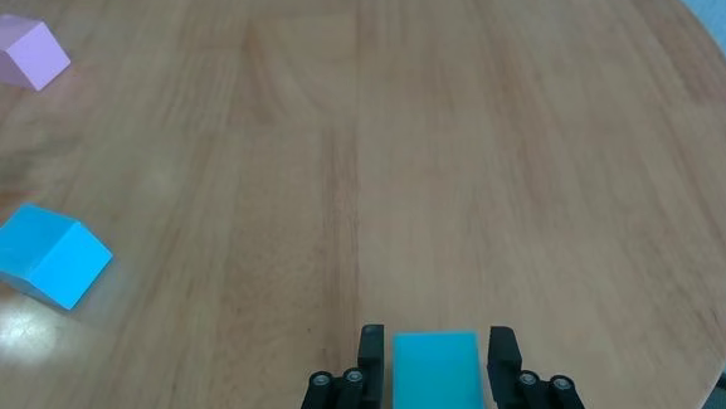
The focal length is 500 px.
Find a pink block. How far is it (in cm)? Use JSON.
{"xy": [32, 56], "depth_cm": 29.6}
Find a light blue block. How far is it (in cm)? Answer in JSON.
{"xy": [52, 257], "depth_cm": 20.4}
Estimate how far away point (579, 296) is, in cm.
21.8
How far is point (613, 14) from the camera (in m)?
0.34
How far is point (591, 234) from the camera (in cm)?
23.7
